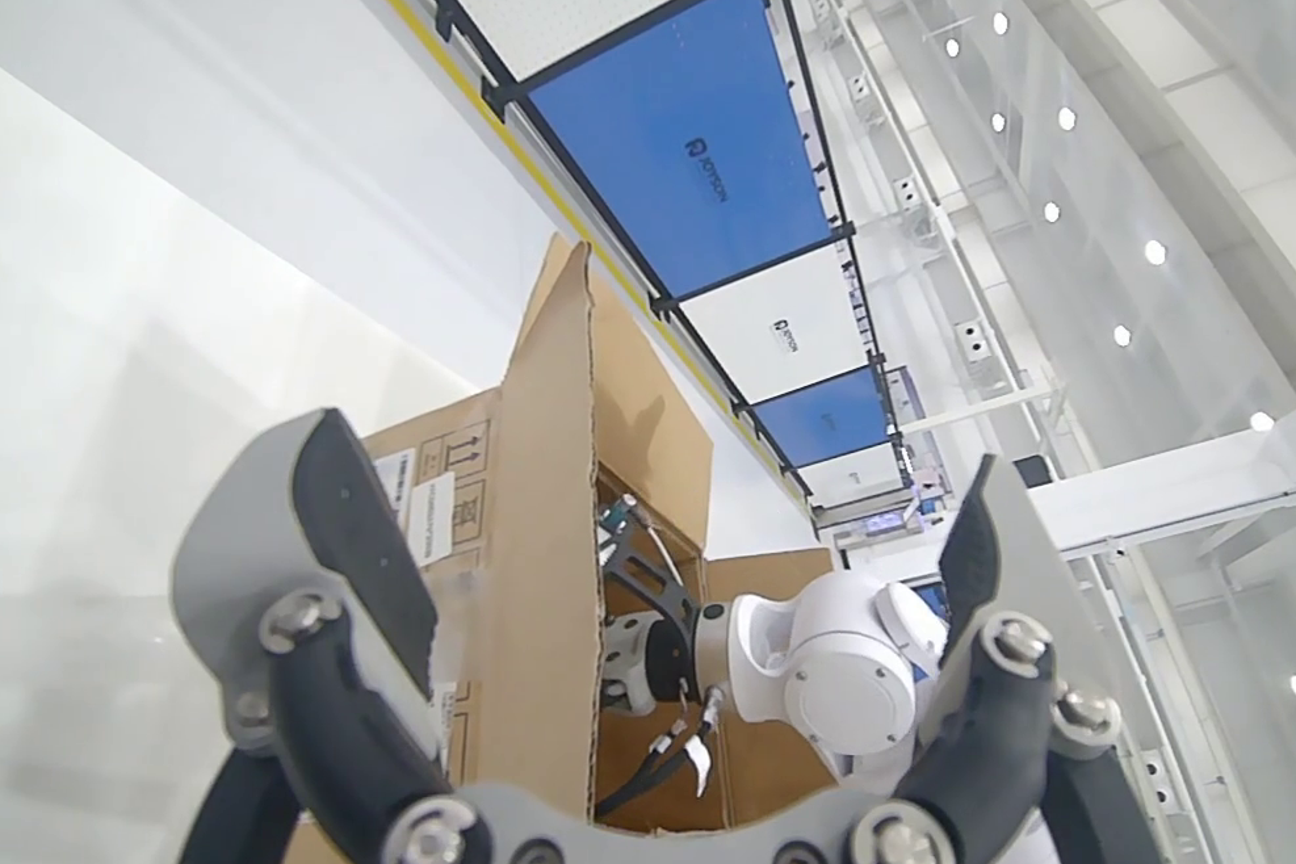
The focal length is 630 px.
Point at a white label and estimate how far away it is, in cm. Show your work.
Location: (432, 499)
Opposite edges: (427, 565), (432, 480)
Apparent size = √((432 - 427)² + (565 - 480)²) = 85 px
Physical size ≈ 4.7 cm
Depth = focal length · physical size / apparent size = 630 · 4.7 / 85 = 34.8 cm
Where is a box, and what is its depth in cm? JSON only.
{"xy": [496, 485], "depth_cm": 31.9}
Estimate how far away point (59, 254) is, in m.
0.304
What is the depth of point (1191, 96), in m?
4.919
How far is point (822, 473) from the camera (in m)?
5.561
